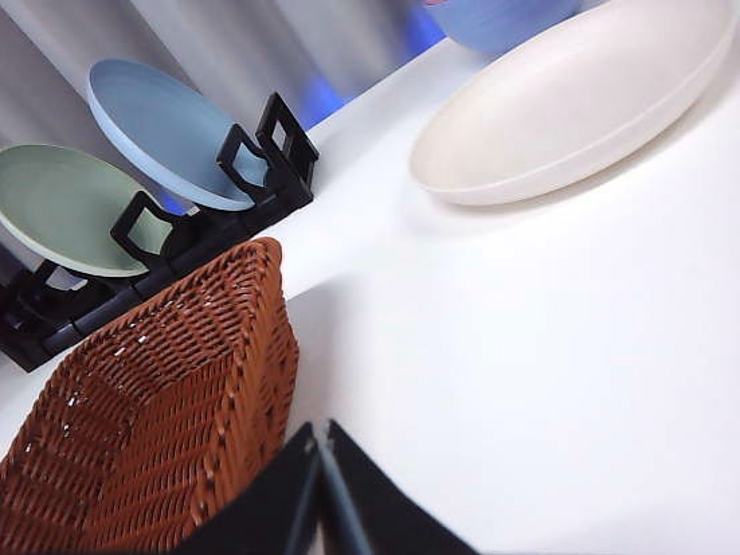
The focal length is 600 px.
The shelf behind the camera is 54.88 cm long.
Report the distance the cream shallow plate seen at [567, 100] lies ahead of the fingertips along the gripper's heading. 345 millimetres
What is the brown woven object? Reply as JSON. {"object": "basket"}
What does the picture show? A white surface holds a brown wicker basket, a cream plate, part of a blue bowl, and a black rack with a green and a blue plate.
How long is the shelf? 54.88 cm
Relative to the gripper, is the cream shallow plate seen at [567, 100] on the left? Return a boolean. false
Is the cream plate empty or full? The cream plate is empty.
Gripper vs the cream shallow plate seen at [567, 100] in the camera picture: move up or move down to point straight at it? up
